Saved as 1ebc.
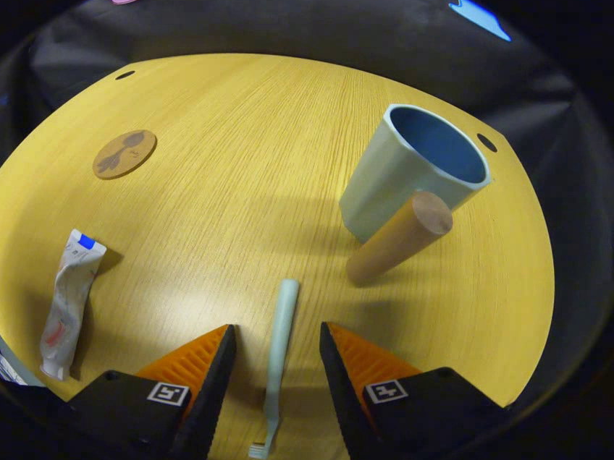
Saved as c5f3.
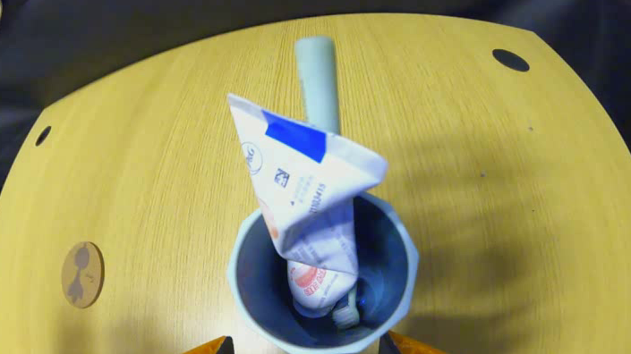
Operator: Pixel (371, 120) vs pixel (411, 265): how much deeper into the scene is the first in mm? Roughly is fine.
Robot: 169 mm
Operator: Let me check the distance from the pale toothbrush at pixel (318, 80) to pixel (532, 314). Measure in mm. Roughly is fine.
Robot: 238 mm
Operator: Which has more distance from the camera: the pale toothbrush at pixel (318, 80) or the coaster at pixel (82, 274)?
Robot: the coaster
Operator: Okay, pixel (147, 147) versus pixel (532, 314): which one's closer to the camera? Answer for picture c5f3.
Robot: pixel (532, 314)
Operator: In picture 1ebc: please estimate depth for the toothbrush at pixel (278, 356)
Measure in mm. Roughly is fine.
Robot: 129 mm
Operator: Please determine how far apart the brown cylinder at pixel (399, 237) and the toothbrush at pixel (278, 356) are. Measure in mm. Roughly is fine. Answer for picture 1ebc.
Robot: 111 mm
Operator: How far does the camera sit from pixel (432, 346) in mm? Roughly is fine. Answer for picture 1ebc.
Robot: 153 mm
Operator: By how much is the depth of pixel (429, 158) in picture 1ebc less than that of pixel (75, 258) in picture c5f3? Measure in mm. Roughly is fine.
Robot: 67 mm
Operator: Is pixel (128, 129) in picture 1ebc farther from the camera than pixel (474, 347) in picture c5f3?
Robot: yes
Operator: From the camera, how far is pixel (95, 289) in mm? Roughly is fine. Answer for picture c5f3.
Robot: 212 mm
